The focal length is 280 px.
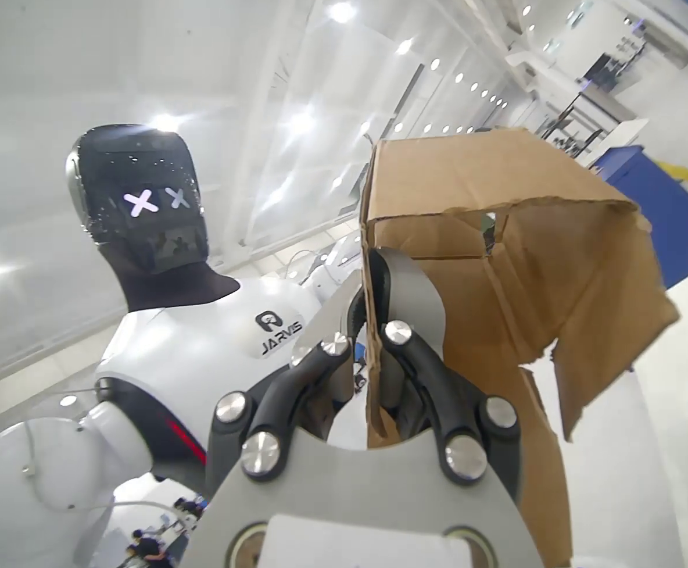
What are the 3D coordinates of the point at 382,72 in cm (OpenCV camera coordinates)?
(64.0, -333.0, 405.6)

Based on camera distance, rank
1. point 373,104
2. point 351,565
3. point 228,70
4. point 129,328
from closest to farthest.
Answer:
point 351,565
point 129,328
point 228,70
point 373,104

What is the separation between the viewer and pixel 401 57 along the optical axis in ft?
13.348

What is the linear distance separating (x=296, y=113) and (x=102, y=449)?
167.20 inches

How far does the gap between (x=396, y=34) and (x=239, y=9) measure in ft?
7.786

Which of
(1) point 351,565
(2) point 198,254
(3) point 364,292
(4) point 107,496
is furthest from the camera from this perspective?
(2) point 198,254

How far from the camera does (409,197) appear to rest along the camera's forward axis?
92mm

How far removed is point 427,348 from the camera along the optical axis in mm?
82

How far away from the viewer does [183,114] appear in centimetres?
293.0

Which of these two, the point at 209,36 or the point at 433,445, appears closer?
the point at 433,445

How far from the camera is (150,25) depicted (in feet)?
7.384

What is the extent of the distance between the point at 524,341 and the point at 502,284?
0.123 feet

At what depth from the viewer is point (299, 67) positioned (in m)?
3.256

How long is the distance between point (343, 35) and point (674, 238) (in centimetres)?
409.1

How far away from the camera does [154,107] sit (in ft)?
8.954

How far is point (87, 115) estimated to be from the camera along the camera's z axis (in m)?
2.442

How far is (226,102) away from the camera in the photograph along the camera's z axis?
3.108m

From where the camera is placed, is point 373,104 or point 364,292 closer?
point 364,292

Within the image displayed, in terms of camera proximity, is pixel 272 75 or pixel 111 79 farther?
pixel 272 75

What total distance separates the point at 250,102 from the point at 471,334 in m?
4.004

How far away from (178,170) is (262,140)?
3.778m

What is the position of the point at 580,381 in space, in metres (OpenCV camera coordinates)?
(0.105, 0.043, 0.115)

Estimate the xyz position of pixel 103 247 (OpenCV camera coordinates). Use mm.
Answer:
(-319, -49, 367)
